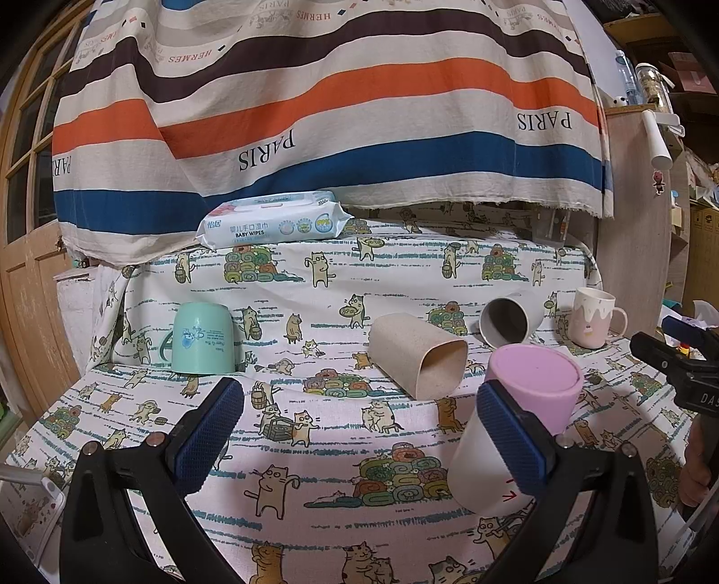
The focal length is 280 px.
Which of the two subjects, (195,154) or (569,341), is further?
(569,341)

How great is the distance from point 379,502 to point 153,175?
0.47m

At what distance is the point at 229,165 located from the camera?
0.38 metres

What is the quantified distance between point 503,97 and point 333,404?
20.39 inches

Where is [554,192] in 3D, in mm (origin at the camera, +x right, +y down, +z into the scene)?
(352, -193, 378)

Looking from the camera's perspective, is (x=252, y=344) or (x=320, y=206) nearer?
(x=320, y=206)

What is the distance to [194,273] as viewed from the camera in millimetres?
340

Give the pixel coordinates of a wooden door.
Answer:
(27, 270)

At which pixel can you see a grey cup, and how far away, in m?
(506, 321), 0.416 m

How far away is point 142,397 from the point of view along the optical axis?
0.25 metres

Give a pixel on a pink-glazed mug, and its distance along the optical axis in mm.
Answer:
(591,324), 338 mm

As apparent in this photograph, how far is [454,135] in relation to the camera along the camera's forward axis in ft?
1.17

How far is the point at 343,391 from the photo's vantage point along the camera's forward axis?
0.970ft

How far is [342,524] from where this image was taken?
0.14 metres

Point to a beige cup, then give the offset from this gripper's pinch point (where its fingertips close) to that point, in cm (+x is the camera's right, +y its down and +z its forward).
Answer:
[418,355], offset (5.7, 1.7, 12.3)

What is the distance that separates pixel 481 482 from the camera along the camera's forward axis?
0.13 meters

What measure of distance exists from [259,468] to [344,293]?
26.8 centimetres

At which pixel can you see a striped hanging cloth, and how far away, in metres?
(315, 112), 0.366 metres

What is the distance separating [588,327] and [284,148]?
0.59 meters

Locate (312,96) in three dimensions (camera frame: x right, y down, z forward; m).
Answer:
(-0.076, -0.333, 0.358)

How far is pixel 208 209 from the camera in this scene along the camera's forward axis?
1.309 feet

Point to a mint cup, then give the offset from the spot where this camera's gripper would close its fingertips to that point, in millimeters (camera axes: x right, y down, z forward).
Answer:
[202, 339], offset (-188, 13, 164)

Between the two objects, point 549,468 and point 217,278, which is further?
point 217,278
